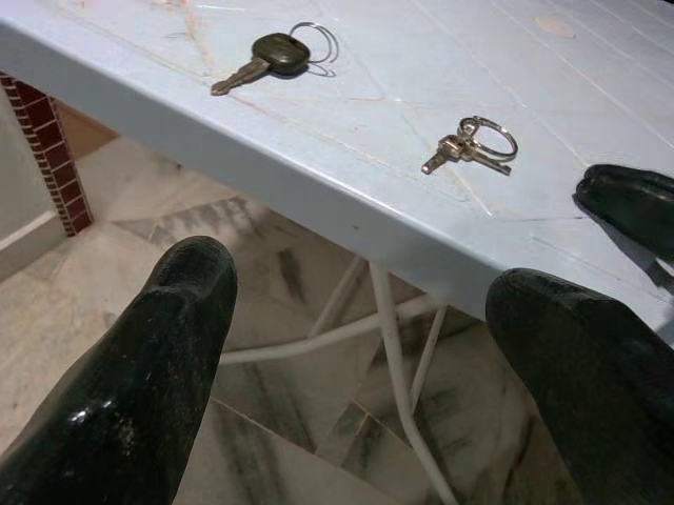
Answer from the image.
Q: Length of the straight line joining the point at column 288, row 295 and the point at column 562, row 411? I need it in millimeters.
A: 912mm
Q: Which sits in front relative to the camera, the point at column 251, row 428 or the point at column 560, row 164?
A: the point at column 560, row 164
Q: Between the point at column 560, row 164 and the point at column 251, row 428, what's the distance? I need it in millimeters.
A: 727mm
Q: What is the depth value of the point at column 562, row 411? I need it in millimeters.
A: 75mm
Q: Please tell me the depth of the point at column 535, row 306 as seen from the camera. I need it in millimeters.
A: 84mm
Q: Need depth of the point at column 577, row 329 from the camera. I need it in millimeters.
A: 71mm
